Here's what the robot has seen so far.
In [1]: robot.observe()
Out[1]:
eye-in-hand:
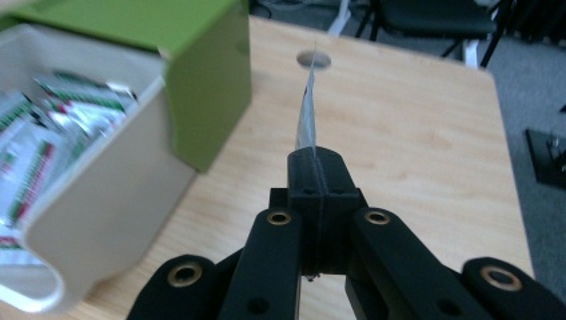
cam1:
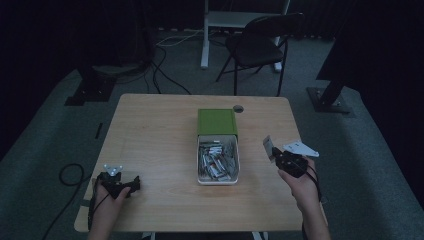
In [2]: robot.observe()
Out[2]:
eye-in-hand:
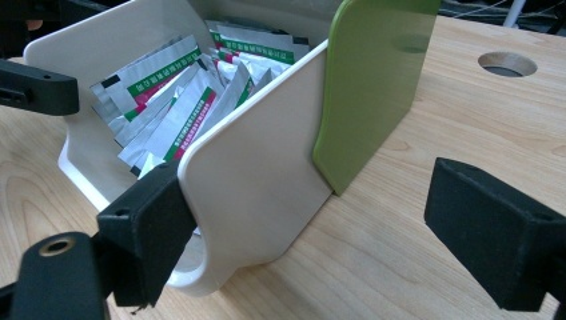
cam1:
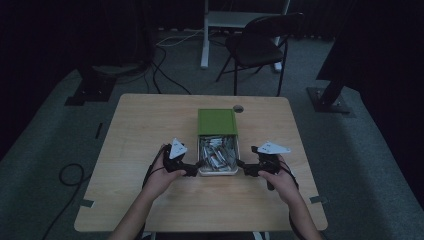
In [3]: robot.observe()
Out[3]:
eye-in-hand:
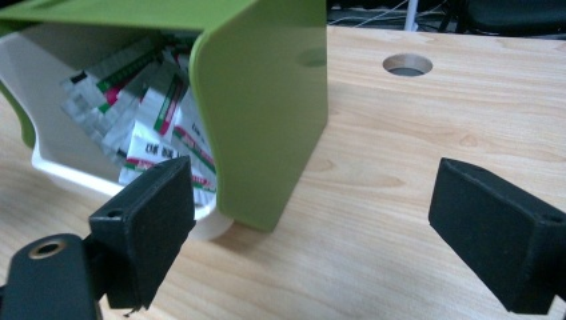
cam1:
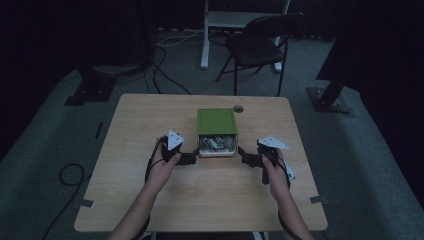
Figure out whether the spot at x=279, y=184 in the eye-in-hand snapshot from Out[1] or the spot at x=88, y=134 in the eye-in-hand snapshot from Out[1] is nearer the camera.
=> spot at x=88, y=134 in the eye-in-hand snapshot from Out[1]
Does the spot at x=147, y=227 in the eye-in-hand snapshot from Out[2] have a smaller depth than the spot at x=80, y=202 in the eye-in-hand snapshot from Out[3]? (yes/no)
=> Yes.
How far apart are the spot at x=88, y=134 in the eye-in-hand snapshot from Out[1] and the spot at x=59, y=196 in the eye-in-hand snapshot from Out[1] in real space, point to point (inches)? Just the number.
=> 3.6
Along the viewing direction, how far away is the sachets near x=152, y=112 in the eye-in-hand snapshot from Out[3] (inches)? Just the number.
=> 6.5
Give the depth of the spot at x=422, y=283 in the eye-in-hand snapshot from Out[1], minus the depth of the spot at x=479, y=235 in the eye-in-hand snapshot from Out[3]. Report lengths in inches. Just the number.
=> -0.9
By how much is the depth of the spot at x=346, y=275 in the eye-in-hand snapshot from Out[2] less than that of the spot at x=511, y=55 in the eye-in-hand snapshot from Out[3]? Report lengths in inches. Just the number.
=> 5.2
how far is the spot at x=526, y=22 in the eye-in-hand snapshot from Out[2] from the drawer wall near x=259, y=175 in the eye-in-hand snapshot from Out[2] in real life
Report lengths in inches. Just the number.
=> 82.9
